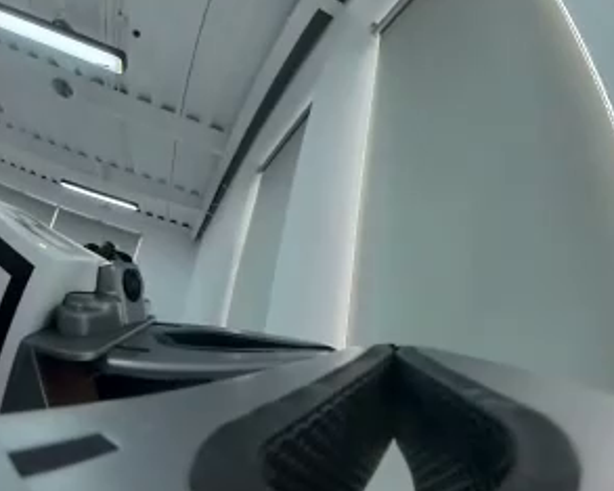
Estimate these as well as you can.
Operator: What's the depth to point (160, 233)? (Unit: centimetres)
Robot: 557.4 cm
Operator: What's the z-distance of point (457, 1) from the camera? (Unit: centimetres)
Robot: 70.8 cm
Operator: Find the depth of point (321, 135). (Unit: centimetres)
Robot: 106.2 cm
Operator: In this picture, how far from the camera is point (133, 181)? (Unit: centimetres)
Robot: 405.9 cm
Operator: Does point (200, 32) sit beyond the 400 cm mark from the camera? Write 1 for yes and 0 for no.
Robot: 0
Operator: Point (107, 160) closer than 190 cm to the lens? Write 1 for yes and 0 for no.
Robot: 0
